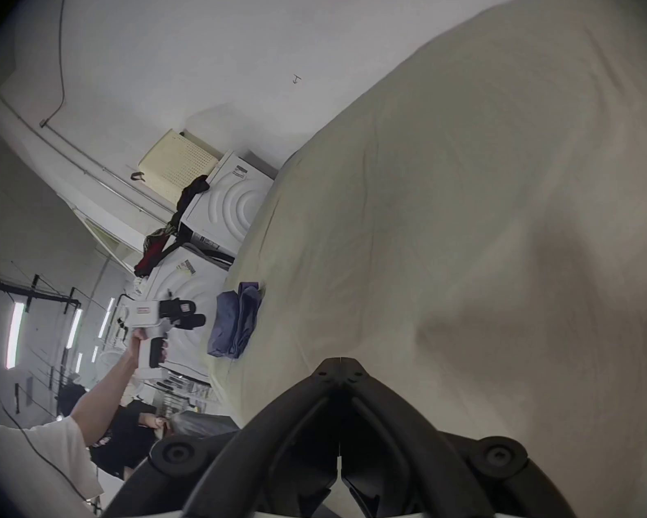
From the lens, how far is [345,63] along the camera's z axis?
759 mm

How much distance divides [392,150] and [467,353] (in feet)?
0.996

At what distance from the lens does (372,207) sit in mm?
291

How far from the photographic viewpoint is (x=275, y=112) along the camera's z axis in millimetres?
1082

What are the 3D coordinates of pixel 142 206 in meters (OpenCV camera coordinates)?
(-1.555, -0.439, 1.569)

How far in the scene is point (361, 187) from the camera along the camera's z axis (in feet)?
1.127

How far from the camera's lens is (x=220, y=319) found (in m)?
0.446

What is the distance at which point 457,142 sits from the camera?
0.211 metres

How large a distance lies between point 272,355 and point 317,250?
0.175 metres

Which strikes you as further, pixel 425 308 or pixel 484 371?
pixel 425 308

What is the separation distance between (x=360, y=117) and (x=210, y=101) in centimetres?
108.5

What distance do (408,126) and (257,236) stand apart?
631 millimetres

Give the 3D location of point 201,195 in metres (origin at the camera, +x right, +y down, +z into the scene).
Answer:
(-0.647, -0.332, 1.093)

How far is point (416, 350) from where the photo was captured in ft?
0.505

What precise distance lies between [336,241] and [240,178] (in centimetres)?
114.9

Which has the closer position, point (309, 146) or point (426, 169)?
point (426, 169)

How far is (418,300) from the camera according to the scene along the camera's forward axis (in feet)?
0.571

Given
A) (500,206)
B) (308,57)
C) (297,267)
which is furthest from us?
(308,57)

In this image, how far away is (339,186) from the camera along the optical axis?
1.373 ft

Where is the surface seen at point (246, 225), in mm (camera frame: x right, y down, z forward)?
(-419, -179, 1216)

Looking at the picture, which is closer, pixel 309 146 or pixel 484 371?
pixel 484 371

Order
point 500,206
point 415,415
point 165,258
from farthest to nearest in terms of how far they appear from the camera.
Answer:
point 165,258, point 500,206, point 415,415

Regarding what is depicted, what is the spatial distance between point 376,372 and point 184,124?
1.807m
